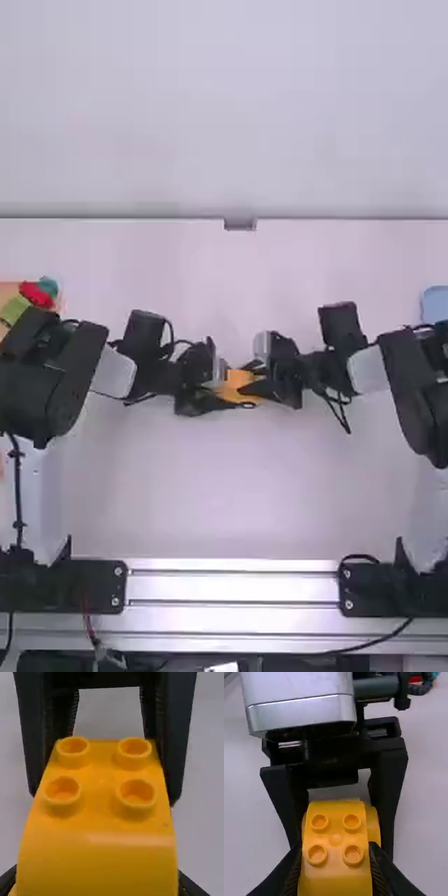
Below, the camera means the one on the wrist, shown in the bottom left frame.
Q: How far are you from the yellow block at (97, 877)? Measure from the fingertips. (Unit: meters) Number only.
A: 0.052
